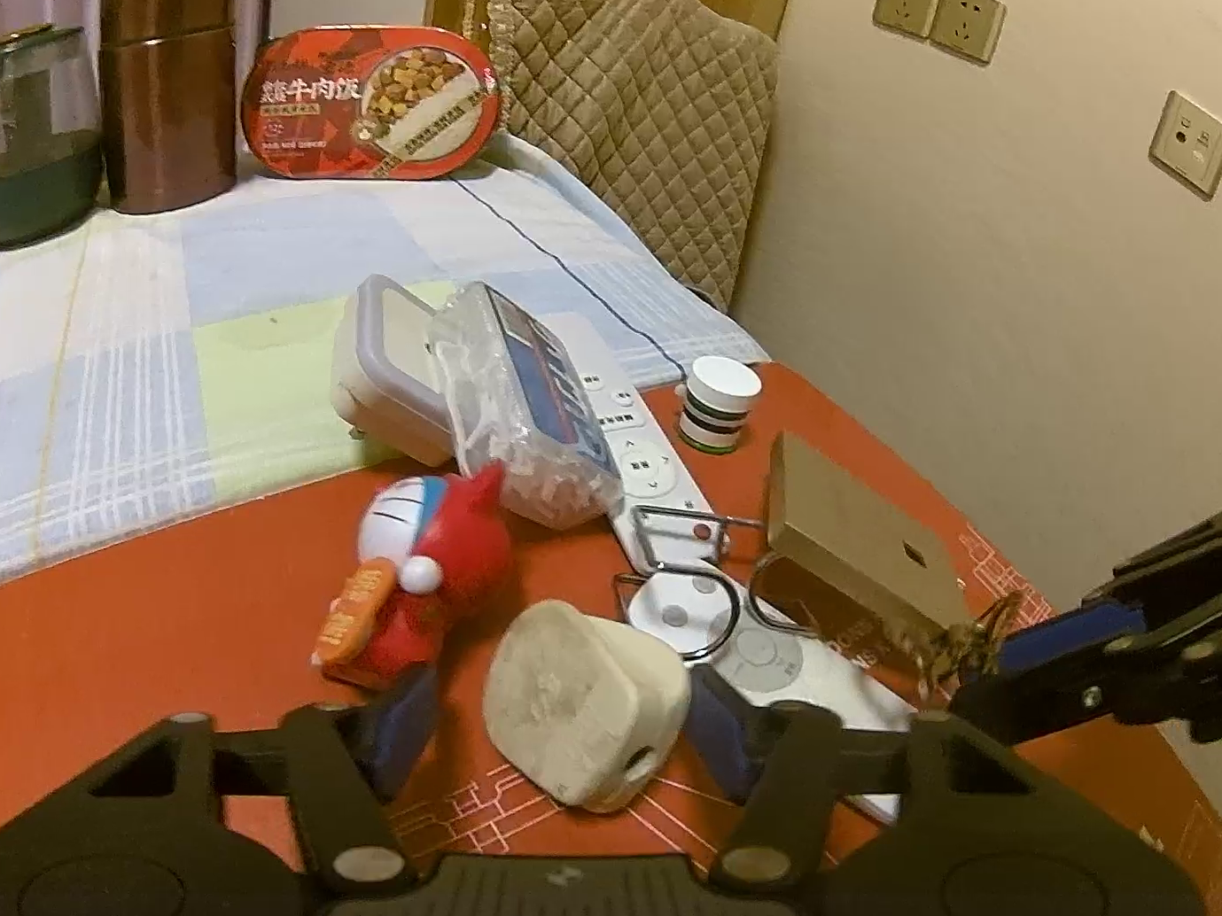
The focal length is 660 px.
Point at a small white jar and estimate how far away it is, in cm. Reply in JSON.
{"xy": [720, 404], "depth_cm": 26.7}
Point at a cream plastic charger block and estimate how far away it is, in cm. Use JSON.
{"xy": [586, 714], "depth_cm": 14.9}
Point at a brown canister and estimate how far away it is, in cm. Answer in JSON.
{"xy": [169, 85], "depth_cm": 33.5}
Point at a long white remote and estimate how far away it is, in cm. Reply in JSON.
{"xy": [643, 457], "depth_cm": 25.3}
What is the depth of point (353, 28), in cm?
39.3
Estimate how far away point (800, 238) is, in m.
0.82
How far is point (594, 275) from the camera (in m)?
0.39
